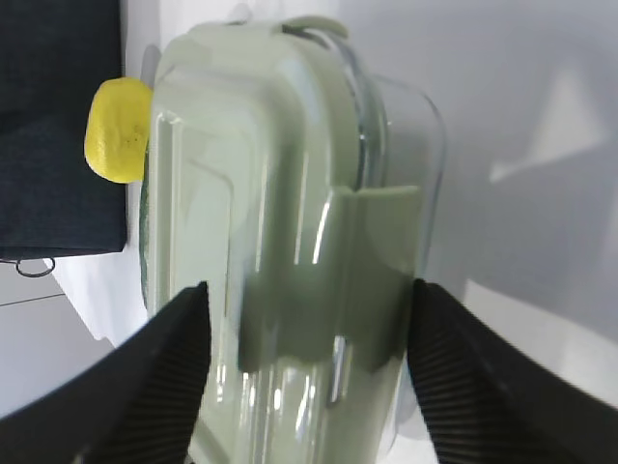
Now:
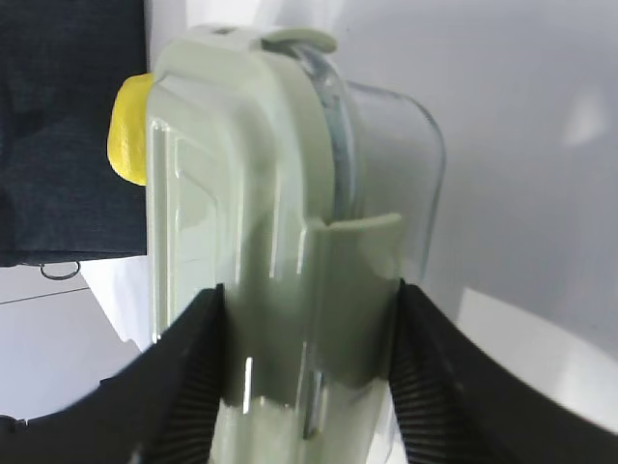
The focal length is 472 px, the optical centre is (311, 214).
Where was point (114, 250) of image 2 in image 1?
[89, 247]
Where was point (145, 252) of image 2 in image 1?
[120, 248]
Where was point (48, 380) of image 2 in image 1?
[19, 385]
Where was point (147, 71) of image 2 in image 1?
[122, 75]
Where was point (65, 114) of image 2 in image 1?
[42, 115]
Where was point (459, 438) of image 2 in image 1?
on the gripper
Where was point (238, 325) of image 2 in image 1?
moved
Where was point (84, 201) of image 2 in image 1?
[60, 199]
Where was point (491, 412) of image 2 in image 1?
on the gripper
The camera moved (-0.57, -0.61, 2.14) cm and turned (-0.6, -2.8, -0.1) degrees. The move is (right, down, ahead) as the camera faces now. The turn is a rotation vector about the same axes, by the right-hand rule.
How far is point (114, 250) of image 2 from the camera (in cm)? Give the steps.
In image 1: (89, 247)
Lens distortion: small
Without the rotation = (89, 247) rotated by (0.6, 2.8, 0.1) degrees = (117, 241)
Shift in y = 241 − 250 = -9 px, too small to triangulate
Depth by eye ≈ 36.7 cm
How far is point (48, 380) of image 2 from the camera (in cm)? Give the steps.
In image 1: (19, 385)
Lens distortion: small
Without the rotation = (19, 385) rotated by (0.6, 2.8, 0.1) degrees = (51, 374)
Shift in y = 374 − 380 = -6 px, too small to triangulate
Depth by eye ≈ 112.6 cm
